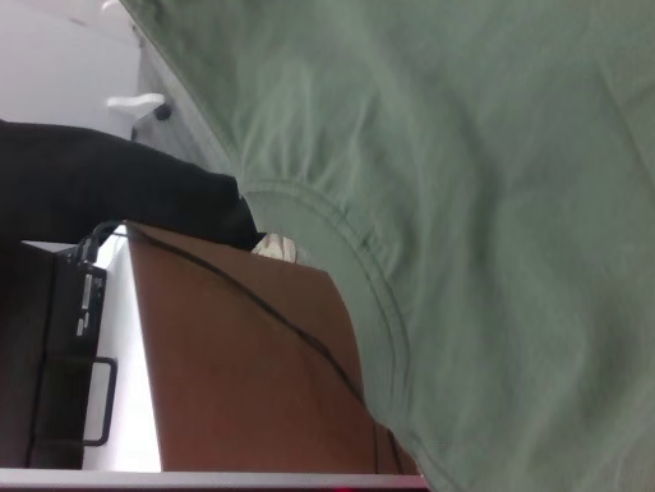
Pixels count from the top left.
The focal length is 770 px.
What is the distance between the camera and the spot at pixel (18, 270)? Roughly is fine. Tell me briefly.
Depth: 92 cm.
farther from camera: the spot at pixel (7, 18) or the spot at pixel (36, 133)? Tell me briefly.
The spot at pixel (7, 18), by depth.
the camera and the spot at pixel (73, 72) less than 150 cm apart?
no
Distance from the spot at pixel (36, 133) to the spot at pixel (73, 72)? Roughly is fine. Tell me briefly.
76 cm
